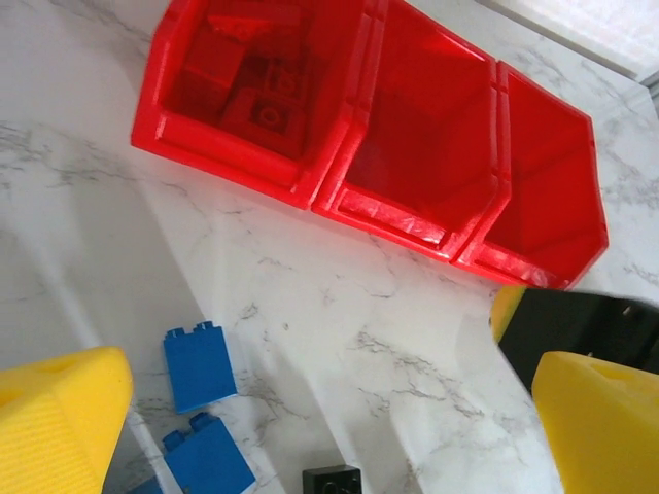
[request] Quick one: depth of the surface at (245, 356)? Reply in plain English.
[reply] The surface at (245, 356) sits 0.257 metres from the camera.
[request] Quick one: depth of the surface at (628, 396)? Reply in plain English.
[reply] The surface at (628, 396) sits 0.070 metres from the camera.
[request] Quick one: depth of the surface at (157, 270)? Reply in plain English.
[reply] The surface at (157, 270) sits 0.251 metres from the camera.
[request] Quick one: depth of the surface at (186, 431)? Reply in plain English.
[reply] The surface at (186, 431) sits 0.222 metres from the camera.
[request] Quick one: depth of the surface at (184, 216)? Reply in plain English.
[reply] The surface at (184, 216) sits 0.269 metres from the camera.
[request] Quick one: depth of the surface at (69, 364)? Reply in plain English.
[reply] The surface at (69, 364) sits 0.082 metres from the camera.
[request] What is the direct line distance between the surface at (69, 364) and the surface at (186, 431)? Reply in plain English.
[reply] The direct distance between the surface at (69, 364) and the surface at (186, 431) works out to 0.162 metres.
